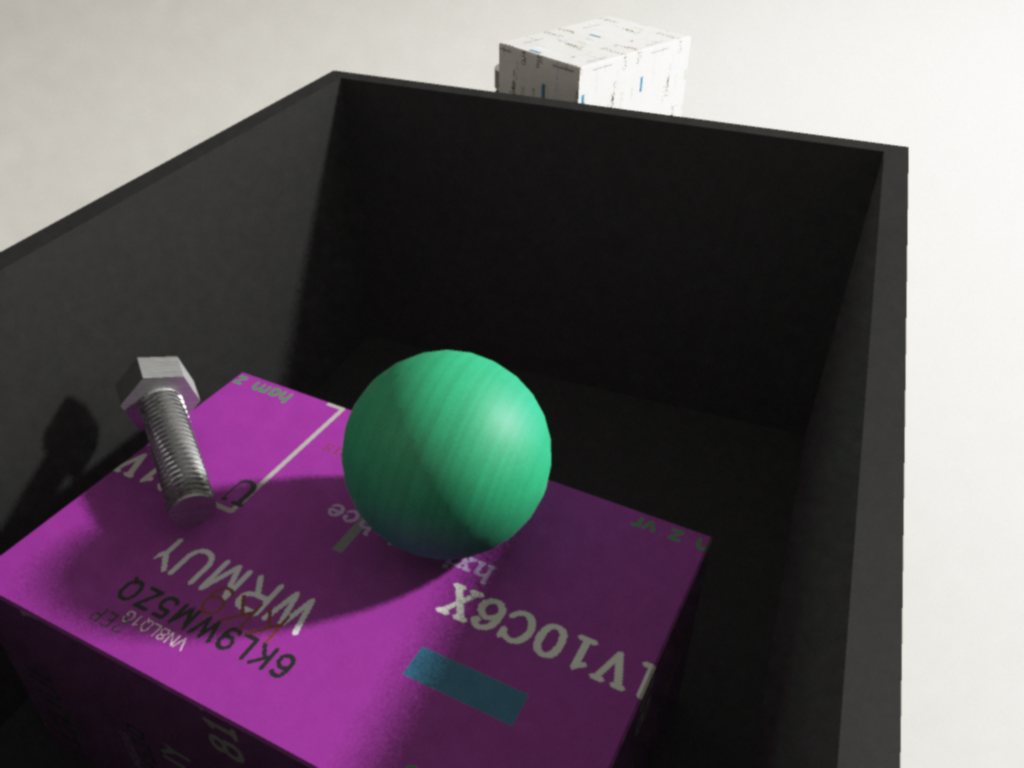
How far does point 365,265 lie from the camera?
0.533m

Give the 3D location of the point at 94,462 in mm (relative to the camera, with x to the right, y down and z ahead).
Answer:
(-172, 32, 355)

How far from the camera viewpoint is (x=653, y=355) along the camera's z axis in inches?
19.47

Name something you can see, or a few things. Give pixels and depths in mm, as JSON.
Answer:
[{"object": "bolt", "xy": [169, 434], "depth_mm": 307}]

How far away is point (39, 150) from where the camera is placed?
82.4 centimetres

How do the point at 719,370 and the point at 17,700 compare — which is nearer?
the point at 17,700

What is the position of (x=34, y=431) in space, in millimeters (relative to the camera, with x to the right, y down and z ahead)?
(-179, 18, 322)

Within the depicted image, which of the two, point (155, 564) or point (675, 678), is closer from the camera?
point (155, 564)

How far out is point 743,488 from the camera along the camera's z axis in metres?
0.452

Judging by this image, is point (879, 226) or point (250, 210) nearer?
point (879, 226)

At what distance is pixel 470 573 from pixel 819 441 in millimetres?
177

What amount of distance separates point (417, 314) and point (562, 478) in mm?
152

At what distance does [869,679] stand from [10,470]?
0.966ft

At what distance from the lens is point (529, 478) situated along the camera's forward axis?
0.257 metres

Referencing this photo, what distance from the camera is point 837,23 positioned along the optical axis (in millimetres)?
1243

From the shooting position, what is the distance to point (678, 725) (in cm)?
34.2

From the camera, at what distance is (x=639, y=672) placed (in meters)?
0.251

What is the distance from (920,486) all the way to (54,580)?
1.340ft
